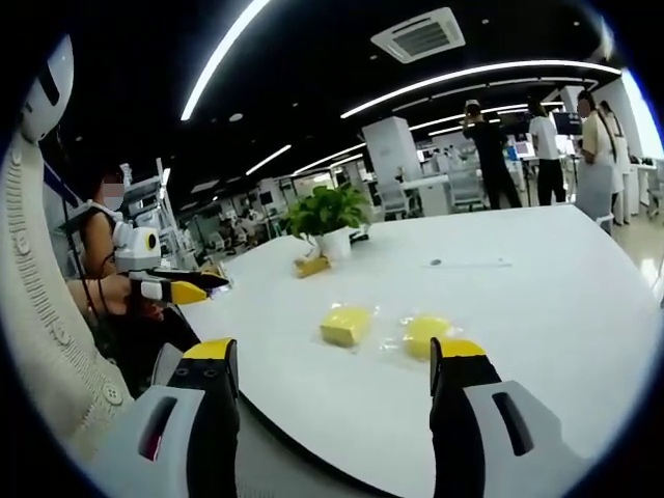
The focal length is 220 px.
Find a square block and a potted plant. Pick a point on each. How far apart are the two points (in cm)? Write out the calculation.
Square block: at (347, 325), depth ≈ 42.2 cm
Potted plant: at (329, 218), depth ≈ 84.6 cm
Offset in the image plane ≈ 26.9 cm
Depth offset = 84.6 − 42.2 = 42.4 cm
Distance = √(offset in the image plane² + depth offset²) = √(26.9² + 42.4²) = 50.2 cm
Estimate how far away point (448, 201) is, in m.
2.975
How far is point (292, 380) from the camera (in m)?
0.357
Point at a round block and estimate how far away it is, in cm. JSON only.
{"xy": [424, 334], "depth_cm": 32.8}
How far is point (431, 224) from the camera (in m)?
1.034
